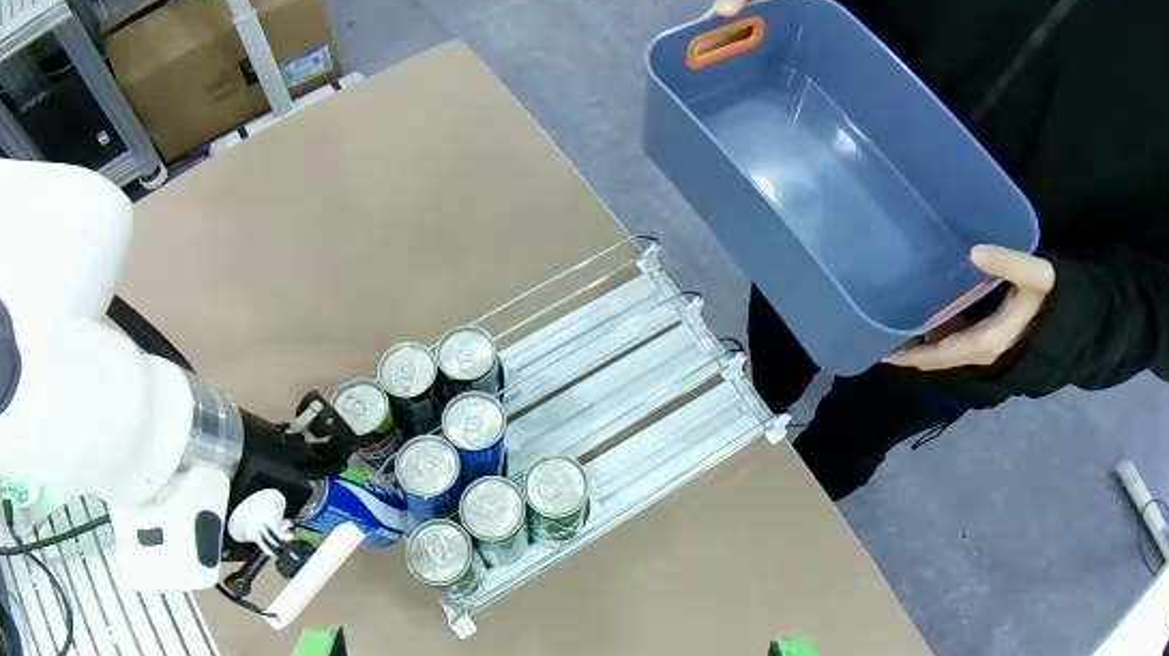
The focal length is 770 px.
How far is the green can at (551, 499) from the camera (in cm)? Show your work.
Physical span ≈ 4.8 cm
Opposite edges: (526, 499), (588, 499)
Span in pixels = 588 - 526 = 62 px
Distance = focal length × physical span / span in pixels = 770 × 4.8 / 62 = 59.6 cm
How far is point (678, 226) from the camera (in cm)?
188.3
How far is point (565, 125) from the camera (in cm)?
196.8
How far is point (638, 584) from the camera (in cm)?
71.2
